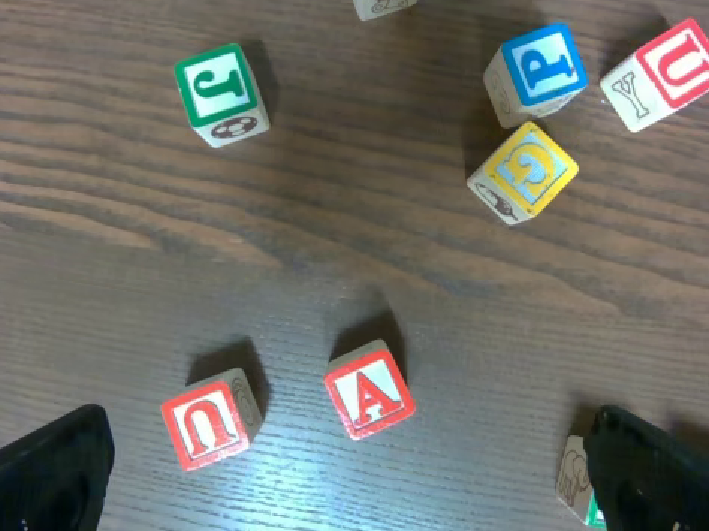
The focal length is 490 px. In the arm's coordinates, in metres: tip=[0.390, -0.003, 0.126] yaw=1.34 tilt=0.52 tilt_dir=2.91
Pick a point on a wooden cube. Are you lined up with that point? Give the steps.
Wooden cube: pixel (528, 171)
Where the gripper would land: (342, 358)
Error right in the picture ≈ 0.076 m
Error up in the picture ≈ 0.079 m
Picture right, in the arm's axes = (cos(yaw), sin(yaw)) = (cos(1.34), sin(1.34)) = (0.229, 0.973)
Picture up, in the arm's axes = (-sin(yaw), cos(yaw)) = (-0.973, 0.229)
Move = error right · picture right + error up · picture up = 0.076 · (0.229, 0.973) + 0.079 · (-0.973, 0.229) = (-0.059, 0.092) m
Goal = tip + move = (0.390, -0.003) + (-0.059, 0.092) = (0.331, 0.089) m
Length of the move = √((-0.059)² + 0.092²) = 0.109 m
Lined up (within 0.02 m)? 0.109 ≥ 0.02, so no
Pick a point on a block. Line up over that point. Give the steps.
Block: pixel (675, 68)
Where the gripper would land: (342, 358)
Error right in the picture ≈ 0.137 m
Error up in the picture ≈ 0.124 m
Picture right, in the arm's axes = (cos(yaw), sin(yaw)) = (cos(1.34), sin(1.34)) = (0.229, 0.973)
Picture up, in the arm's axes = (-sin(yaw), cos(yaw)) = (-0.973, 0.229)
Move = error right · picture right + error up · picture up = 0.137 · (0.229, 0.973) + 0.124 · (-0.973, 0.229) = (-0.089, 0.162) m
Goal = tip + move = (0.390, -0.003) + (-0.089, 0.162) = (0.301, 0.159) m
Length of the move = √((-0.089)² + 0.162²) = 0.185 m
Already lined up (within 0.02 m)? 0.185 ≥ 0.02, so no
